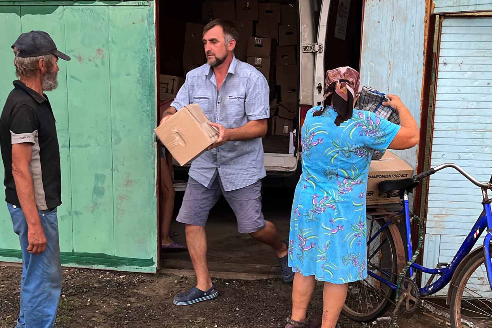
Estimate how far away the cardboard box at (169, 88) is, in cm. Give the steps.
Opposite edges: (169, 75), (169, 102)
Physical span ≈ 27.7 cm
Span in pixels = 102 − 75 = 27 px
Focal length ≈ 570 px
Depth = focal length × physical span ÷ span in pixels = 570 × 27.7 ÷ 27 = 584.8 cm
